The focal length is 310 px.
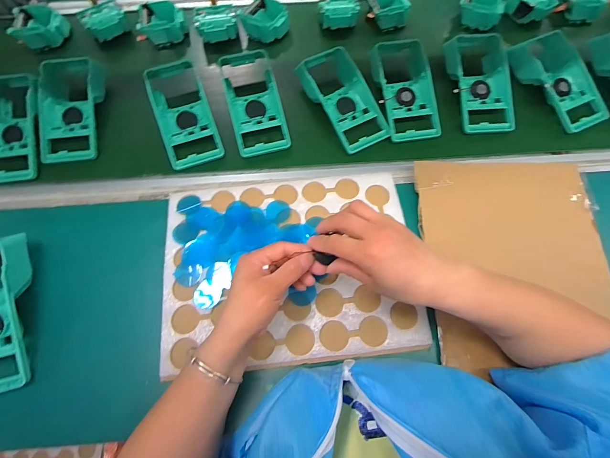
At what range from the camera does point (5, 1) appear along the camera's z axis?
24.77 inches

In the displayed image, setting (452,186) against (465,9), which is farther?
(465,9)

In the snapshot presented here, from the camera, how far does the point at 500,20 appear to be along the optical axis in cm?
64.8

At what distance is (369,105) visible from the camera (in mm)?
514

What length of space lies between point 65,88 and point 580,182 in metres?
0.86

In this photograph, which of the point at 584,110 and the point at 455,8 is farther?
the point at 455,8

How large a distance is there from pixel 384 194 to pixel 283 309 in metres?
0.22

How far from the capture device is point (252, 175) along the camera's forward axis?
485 millimetres

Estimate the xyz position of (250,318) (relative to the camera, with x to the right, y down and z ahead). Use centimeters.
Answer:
(-5.3, 8.5, 29.7)

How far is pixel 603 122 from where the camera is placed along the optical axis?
1.767ft

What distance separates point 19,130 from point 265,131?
1.333 ft

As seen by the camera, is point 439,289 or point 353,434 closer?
point 353,434

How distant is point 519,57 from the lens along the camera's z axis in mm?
550

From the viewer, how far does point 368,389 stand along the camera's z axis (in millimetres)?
268

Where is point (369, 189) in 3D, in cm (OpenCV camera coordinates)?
(9.4, -5.8, 45.5)

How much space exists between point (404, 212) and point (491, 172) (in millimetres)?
149

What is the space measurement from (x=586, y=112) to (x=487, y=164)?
0.27m

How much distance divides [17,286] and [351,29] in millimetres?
696

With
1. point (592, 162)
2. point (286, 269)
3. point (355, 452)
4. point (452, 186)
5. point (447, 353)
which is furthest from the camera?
point (592, 162)

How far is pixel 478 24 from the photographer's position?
611mm

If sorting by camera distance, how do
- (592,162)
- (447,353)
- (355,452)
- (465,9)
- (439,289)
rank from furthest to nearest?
(465,9), (592,162), (447,353), (439,289), (355,452)

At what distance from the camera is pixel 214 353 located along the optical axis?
0.969ft

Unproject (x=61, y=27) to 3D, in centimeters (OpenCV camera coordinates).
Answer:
(-47.7, -39.4, 60.8)
